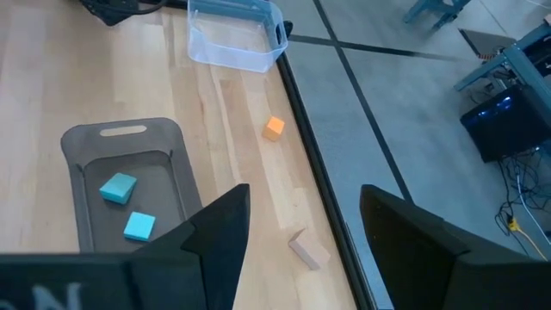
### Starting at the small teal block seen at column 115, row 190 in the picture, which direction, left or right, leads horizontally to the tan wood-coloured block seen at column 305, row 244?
Right

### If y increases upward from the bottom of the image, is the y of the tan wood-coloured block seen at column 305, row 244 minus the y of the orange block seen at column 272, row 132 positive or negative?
Negative

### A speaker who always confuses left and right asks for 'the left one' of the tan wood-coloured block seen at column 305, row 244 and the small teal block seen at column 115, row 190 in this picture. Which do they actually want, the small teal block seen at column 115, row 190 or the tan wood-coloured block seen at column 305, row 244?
The tan wood-coloured block

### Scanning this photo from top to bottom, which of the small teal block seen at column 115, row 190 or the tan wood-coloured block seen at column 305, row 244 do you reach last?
The tan wood-coloured block

